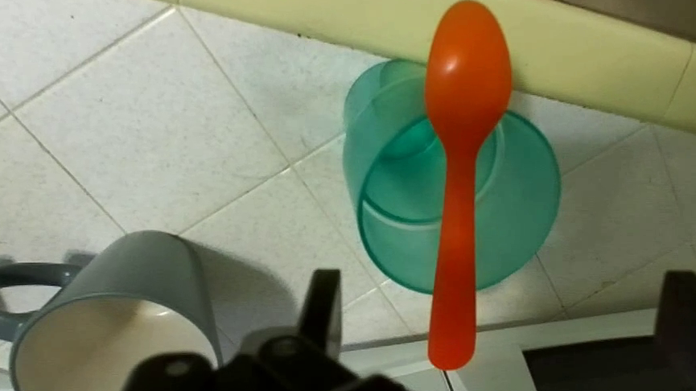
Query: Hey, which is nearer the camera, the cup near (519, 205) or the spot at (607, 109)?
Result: the cup near (519, 205)
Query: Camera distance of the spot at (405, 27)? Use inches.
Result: 13.5in
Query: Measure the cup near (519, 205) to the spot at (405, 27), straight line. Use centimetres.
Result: 13.2cm
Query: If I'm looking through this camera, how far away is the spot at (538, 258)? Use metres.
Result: 0.425m
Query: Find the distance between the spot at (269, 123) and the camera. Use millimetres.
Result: 358mm
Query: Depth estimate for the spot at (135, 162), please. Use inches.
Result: 14.1in
